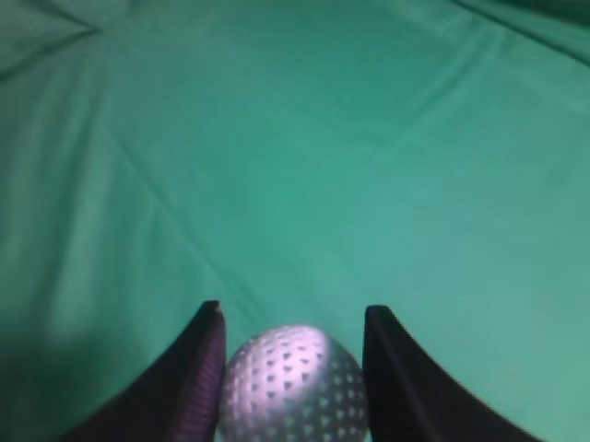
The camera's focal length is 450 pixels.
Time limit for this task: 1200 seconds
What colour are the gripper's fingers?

Dark, nearly black

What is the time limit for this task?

1200 seconds

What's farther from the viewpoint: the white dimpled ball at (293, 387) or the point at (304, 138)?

the point at (304, 138)

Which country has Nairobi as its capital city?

Nairobi is the capital of Kenya.

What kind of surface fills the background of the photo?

A smooth, fabric-like surface with creases

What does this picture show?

A rounded object with a dimpled surface sits between two dark gripper fingers, in front of a plain green, fabric-like surface.

